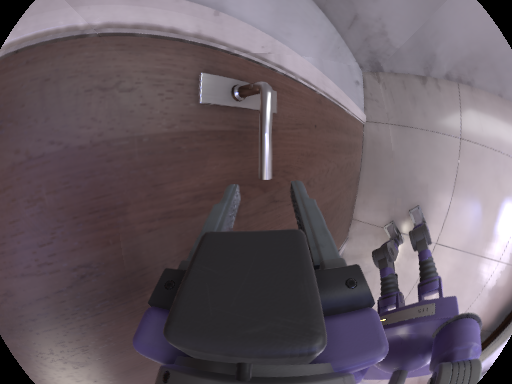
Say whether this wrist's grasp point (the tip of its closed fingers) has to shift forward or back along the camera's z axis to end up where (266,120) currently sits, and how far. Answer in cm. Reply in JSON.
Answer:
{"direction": "forward", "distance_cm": 2.0}

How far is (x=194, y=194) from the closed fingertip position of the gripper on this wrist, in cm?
9.7

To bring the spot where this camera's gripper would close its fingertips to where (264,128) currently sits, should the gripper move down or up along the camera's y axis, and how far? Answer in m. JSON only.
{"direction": "up", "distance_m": 0.070}

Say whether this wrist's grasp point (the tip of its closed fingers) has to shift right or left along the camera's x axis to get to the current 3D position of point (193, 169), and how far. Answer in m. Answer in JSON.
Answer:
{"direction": "left", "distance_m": 0.085}

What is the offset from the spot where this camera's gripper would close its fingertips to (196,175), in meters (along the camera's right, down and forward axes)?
(-0.082, -0.019, 0.041)

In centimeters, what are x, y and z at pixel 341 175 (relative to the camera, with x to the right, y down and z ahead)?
(35.1, -6.8, 66.5)

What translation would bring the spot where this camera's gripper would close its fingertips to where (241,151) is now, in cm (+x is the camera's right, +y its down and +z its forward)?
(-3.0, -5.8, 8.6)

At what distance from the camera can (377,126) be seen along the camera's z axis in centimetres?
84.8

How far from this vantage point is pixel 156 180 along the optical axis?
173mm

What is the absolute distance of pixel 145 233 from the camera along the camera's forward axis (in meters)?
0.172

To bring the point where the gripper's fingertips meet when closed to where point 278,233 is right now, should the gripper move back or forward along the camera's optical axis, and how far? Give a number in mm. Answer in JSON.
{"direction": "back", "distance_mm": 120}

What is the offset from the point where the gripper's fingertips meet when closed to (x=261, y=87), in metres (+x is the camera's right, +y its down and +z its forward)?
(-0.002, -0.120, 0.012)

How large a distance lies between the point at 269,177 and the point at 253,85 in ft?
0.385

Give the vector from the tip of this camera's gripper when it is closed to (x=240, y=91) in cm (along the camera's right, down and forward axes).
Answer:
(-2.9, -13.0, 3.6)

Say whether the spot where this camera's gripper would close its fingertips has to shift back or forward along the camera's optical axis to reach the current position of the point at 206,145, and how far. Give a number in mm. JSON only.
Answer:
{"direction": "forward", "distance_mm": 42}

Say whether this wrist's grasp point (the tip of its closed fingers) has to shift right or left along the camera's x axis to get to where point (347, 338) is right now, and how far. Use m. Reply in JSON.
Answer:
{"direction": "right", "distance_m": 0.017}

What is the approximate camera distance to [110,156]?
129mm

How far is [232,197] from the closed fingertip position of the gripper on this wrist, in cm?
3.8
